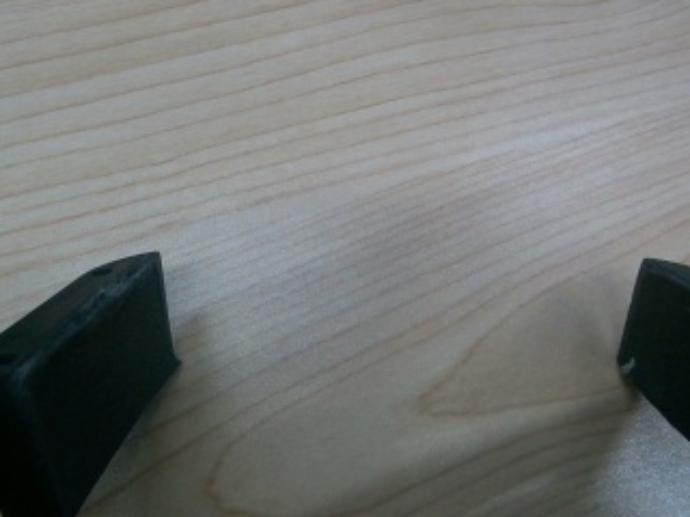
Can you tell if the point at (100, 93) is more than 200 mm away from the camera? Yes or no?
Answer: No.
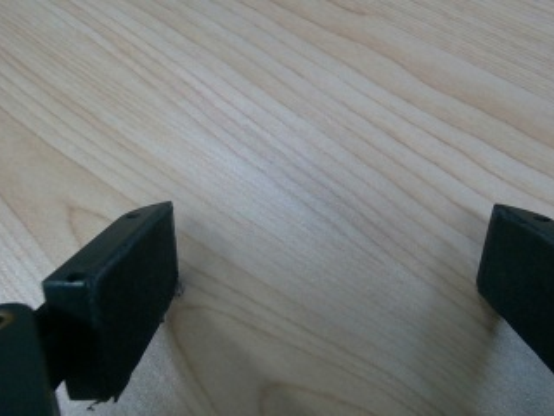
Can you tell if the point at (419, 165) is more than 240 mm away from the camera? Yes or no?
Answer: No.
